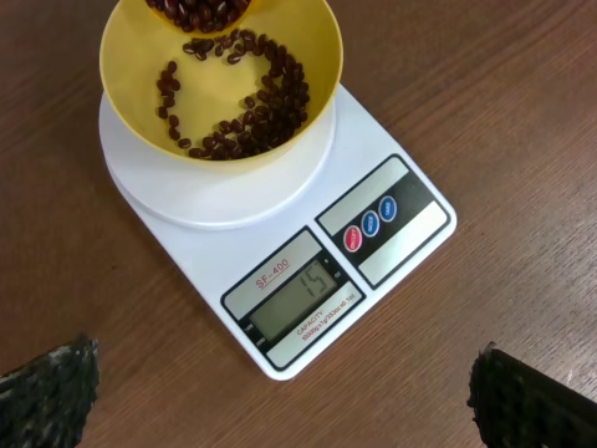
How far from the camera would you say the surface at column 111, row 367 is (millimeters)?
243 millimeters.

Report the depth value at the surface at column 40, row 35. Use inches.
11.5 inches.

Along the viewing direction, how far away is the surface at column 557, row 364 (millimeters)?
251 millimeters.

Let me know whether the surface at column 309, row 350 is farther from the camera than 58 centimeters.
No.

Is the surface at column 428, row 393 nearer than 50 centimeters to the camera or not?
Yes.

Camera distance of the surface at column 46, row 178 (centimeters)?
26.9 centimeters.

